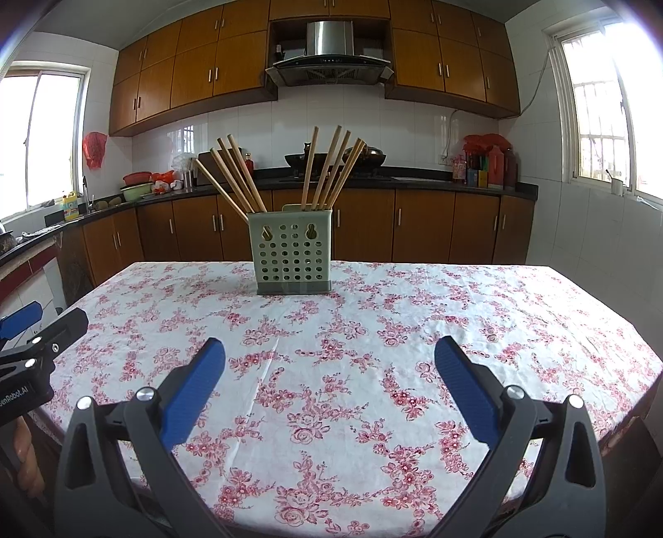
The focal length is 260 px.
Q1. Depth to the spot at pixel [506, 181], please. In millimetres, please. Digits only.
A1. 1558

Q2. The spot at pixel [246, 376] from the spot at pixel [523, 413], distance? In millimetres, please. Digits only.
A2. 256

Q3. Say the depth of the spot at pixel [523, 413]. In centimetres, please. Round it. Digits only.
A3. 5

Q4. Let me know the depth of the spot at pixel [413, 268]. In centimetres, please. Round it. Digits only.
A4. 53

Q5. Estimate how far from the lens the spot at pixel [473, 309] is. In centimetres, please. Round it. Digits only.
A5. 37

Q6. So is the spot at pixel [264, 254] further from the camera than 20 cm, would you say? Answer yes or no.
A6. yes

